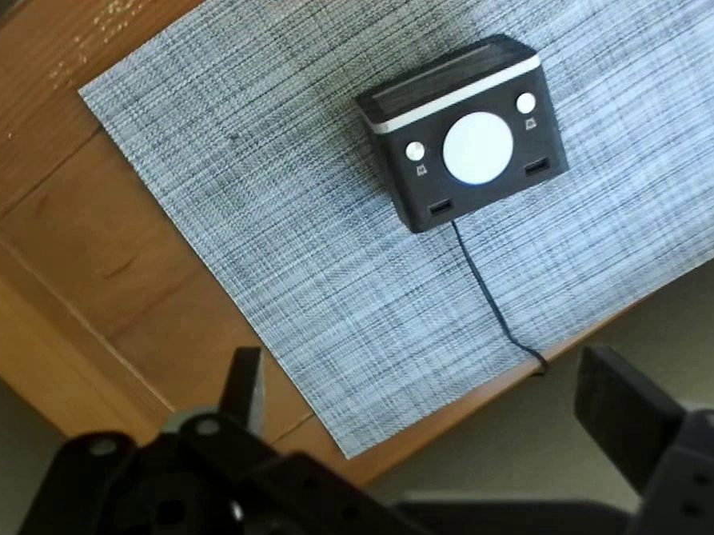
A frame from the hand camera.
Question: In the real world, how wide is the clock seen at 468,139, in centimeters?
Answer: It's about 9.9 cm across.

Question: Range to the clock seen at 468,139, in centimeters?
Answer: Depth: 33.0 cm.

